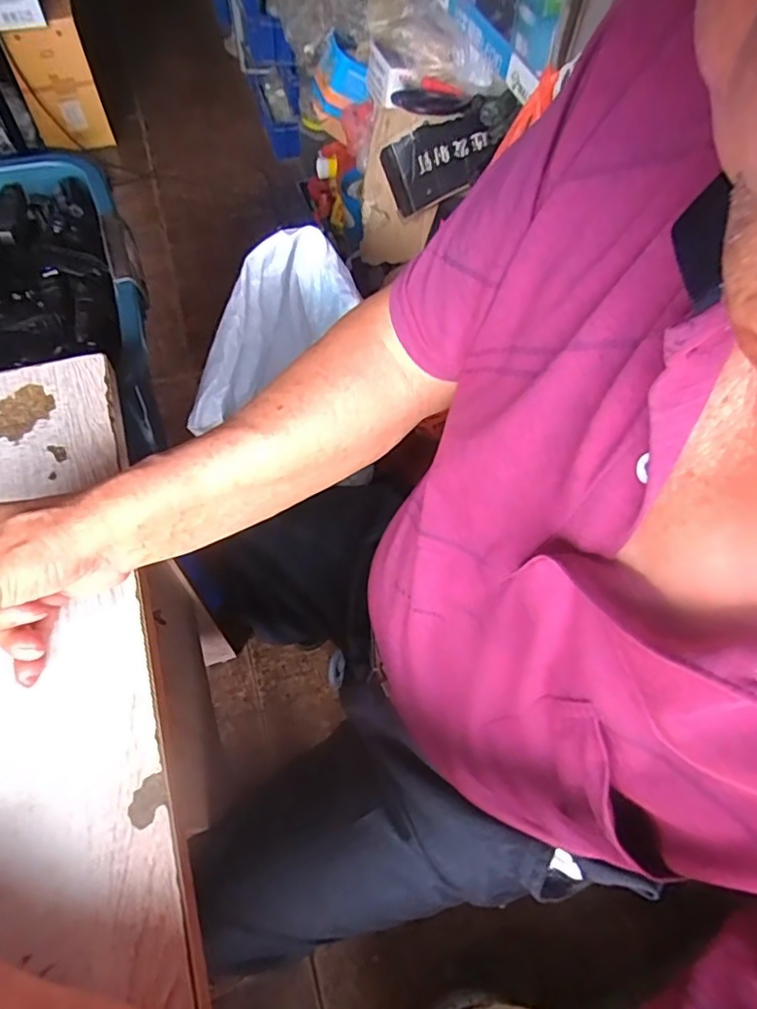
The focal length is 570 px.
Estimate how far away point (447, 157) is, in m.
0.759
